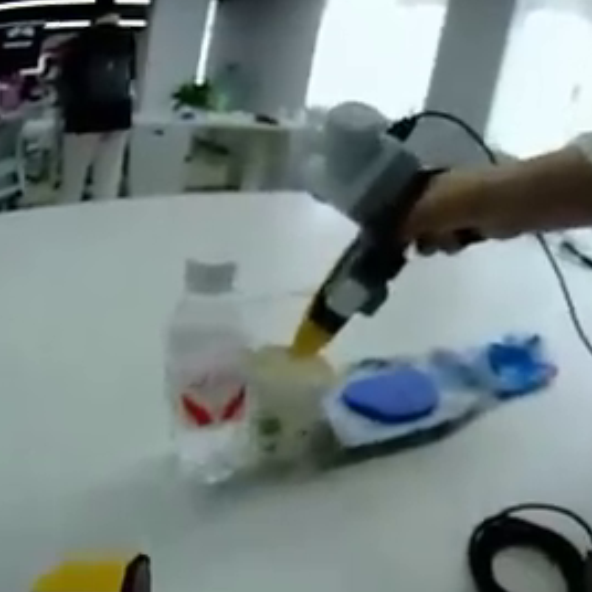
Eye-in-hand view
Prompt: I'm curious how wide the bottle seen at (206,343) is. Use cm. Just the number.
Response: 5.5

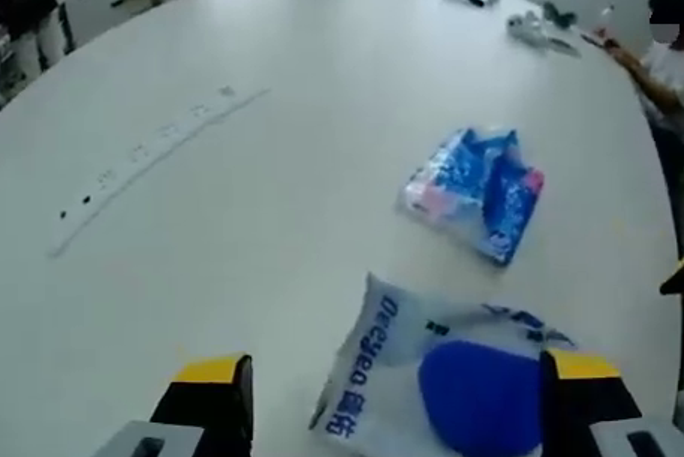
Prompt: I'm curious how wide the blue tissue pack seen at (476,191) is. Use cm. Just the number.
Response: 10.9

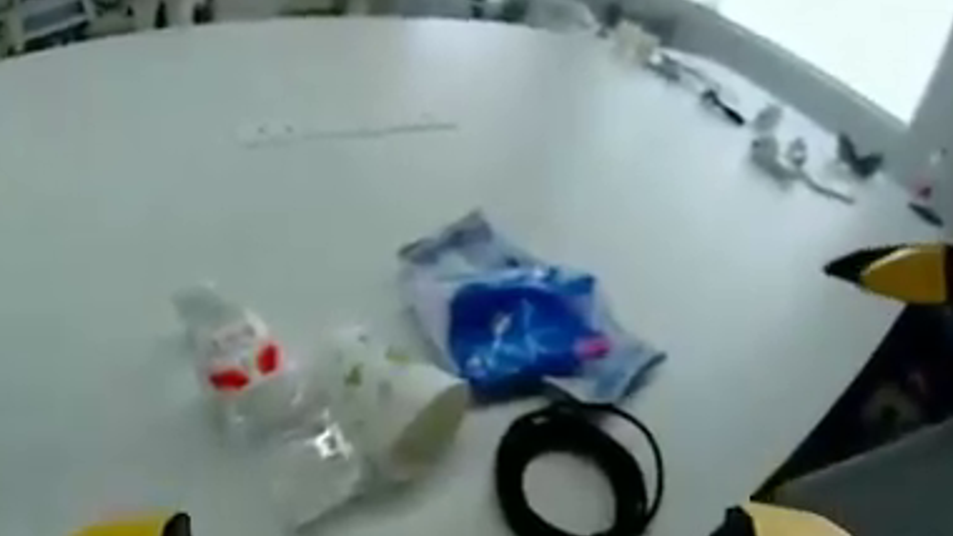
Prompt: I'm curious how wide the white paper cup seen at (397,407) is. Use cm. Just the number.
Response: 5.9

